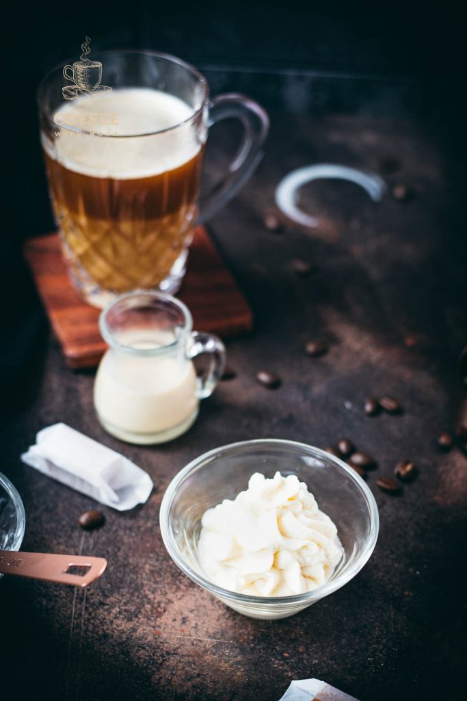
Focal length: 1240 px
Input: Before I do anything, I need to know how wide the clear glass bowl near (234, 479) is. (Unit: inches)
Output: To fit around the clear glass bowl near (234, 479), the fingers should spread 3.6 inches.
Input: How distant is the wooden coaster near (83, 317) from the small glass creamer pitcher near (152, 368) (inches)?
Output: The real-world distance between the small glass creamer pitcher near (152, 368) and the wooden coaster near (83, 317) is approximately 2.9 inches.
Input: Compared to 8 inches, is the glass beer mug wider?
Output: no
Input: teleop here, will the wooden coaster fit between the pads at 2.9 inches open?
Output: no
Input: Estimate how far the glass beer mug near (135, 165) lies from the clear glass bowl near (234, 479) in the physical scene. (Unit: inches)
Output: The segment joining the clear glass bowl near (234, 479) and the glass beer mug near (135, 165) has a length of 6.0 inches.
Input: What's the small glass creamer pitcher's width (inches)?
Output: The width of the small glass creamer pitcher is 2.2 inches.
